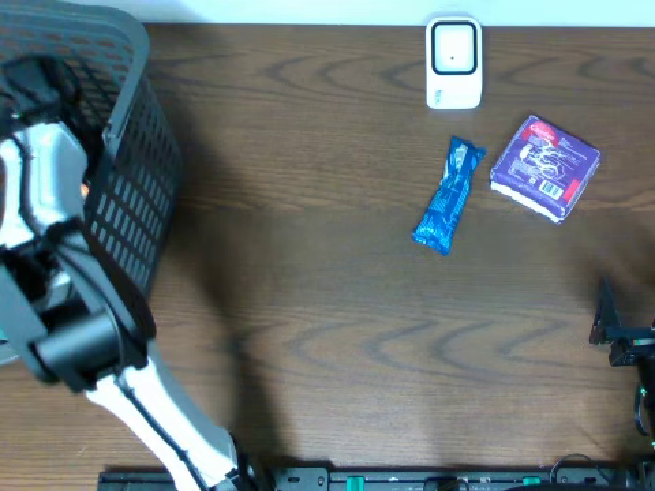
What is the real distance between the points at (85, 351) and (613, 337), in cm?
53.8
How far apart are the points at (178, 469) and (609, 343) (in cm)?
49.2
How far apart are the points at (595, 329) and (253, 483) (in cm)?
43.6
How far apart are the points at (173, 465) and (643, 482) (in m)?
0.49
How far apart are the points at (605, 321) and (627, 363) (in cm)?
7.3
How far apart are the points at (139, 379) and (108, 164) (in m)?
0.39
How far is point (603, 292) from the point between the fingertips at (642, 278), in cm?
5.9
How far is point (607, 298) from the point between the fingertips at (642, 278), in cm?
6.3
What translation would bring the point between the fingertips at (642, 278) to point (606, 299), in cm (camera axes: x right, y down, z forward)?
-5.3, 2.2, -3.2
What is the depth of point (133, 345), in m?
0.54
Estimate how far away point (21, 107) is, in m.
0.69
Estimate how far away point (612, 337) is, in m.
0.71
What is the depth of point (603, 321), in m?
0.71
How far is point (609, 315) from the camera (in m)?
0.71
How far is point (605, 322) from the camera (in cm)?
70.6
